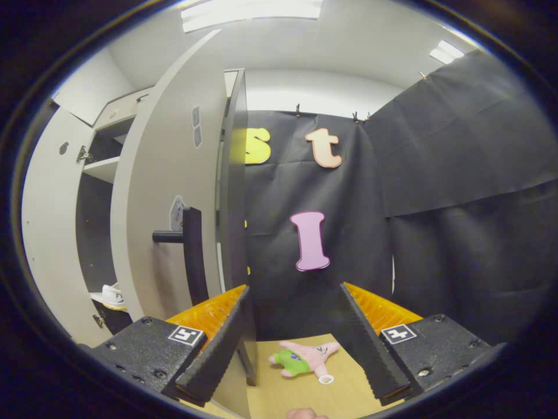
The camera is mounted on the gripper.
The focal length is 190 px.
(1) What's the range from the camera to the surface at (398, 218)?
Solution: The camera is 32.0 inches from the surface at (398, 218).
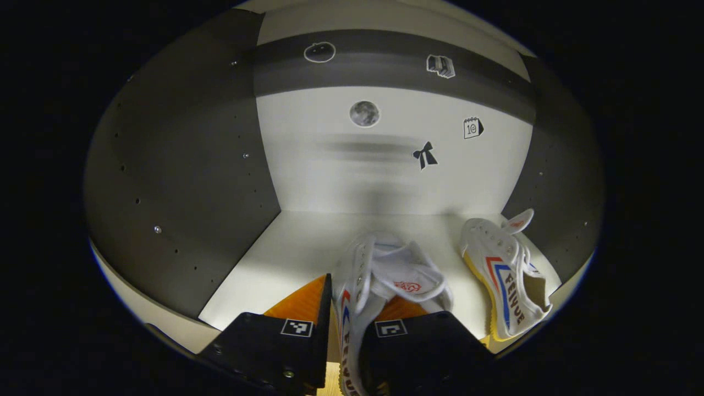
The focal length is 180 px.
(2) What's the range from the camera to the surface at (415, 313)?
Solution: The camera is 2.7 inches from the surface at (415, 313).
